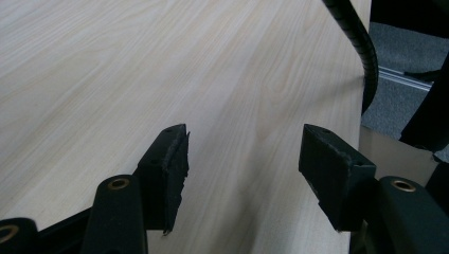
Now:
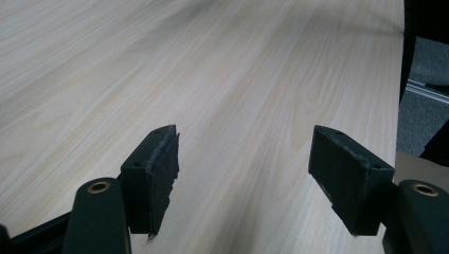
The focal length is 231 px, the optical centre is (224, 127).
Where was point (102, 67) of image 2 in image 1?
[62, 68]
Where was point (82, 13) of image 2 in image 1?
[41, 13]
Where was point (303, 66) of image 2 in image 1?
[269, 57]
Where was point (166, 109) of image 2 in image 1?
[129, 108]
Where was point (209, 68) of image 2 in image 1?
[174, 64]
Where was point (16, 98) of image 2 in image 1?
out of view
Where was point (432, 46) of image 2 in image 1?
[409, 35]
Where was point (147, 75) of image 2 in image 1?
[110, 74]
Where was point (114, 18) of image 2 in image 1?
[76, 17]
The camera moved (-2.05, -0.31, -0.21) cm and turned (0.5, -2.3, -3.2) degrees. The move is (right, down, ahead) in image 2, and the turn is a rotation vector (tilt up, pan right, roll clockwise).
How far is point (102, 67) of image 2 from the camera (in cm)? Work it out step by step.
Match in image 1: (62, 68)
Lens distortion: small
Without the rotation = (62, 68) rotated by (-0.5, 2.3, 3.2) degrees = (79, 63)
Disparity in x = 79 - 102 = -23 px
Pixels from centre = 79 - 224 = -145 px
Depth = (focal length * move right - pixels from centre * move ahead) / disparity = (231 * (-2.05) - (-145) * (-0.21)) / (-23) = (-473.55 - 30.45) / (-23) = -504 / (-23) = 21.9 cm
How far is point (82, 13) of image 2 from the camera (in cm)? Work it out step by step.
Match in image 1: (41, 13)
Lens distortion: small
Without the rotation = (41, 13) rotated by (-0.5, 2.3, 3.2) degrees = (63, 9)
Disparity in x = 63 - 82 = -19 px
Pixels from centre = 63 - 224 = -161 px
Depth = (focal length * move right - pixels from centre * move ahead) / disparity = (231 * (-2.05) - (-161) * (-0.21)) / (-19) = (-473.55 - 33.81) / (-19) = -507.36 / (-19) = 26.7 cm
